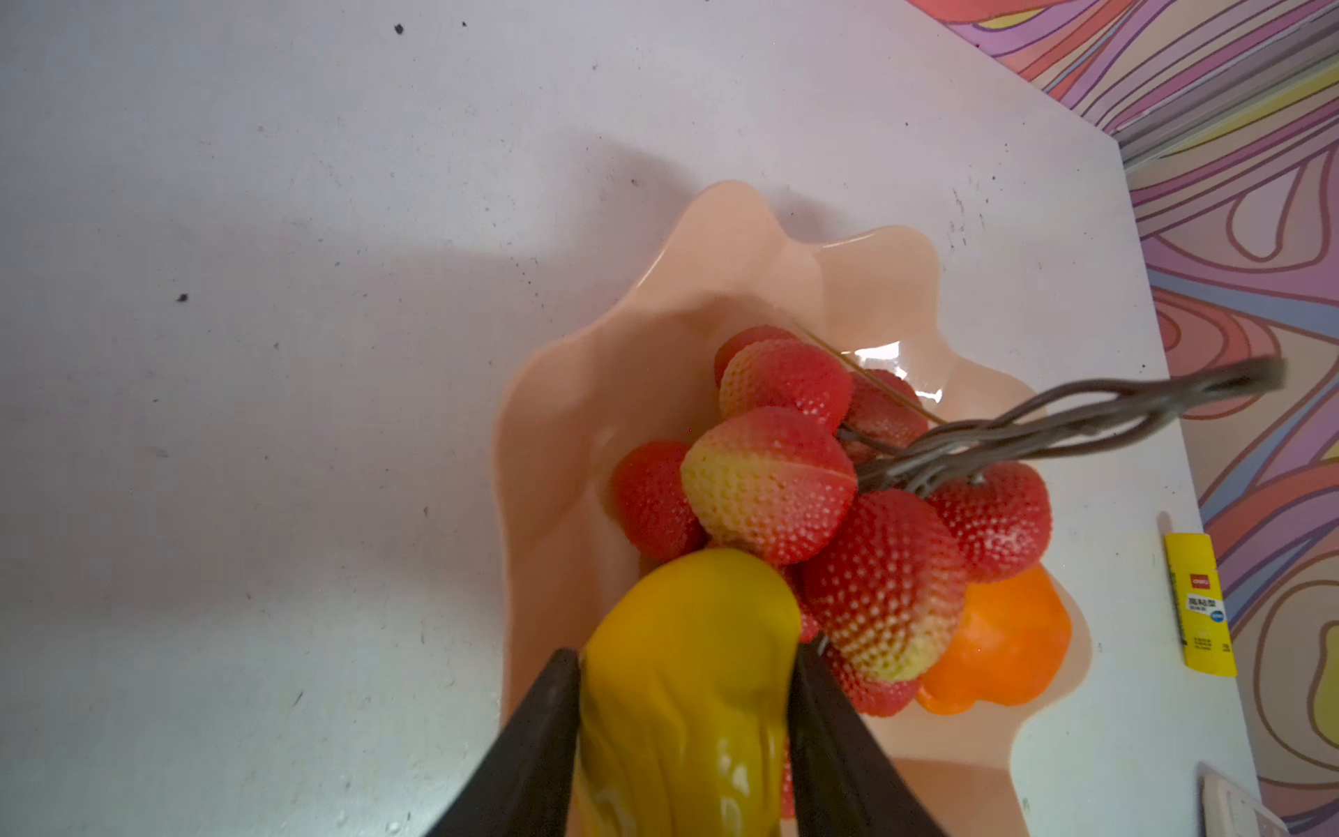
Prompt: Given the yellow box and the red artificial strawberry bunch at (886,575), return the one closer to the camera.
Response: The red artificial strawberry bunch sits closer.

